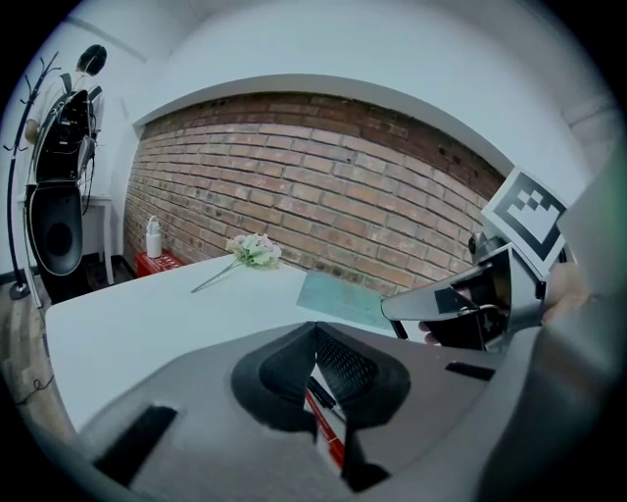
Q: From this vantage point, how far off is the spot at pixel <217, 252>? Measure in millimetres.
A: 612 mm
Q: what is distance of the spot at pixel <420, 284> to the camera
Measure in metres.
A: 0.486 m
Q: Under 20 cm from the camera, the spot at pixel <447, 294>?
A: yes
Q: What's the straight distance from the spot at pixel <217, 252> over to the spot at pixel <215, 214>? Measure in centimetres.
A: 17.7 cm
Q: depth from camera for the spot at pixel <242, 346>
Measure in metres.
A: 0.068 m
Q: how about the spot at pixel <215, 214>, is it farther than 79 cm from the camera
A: no
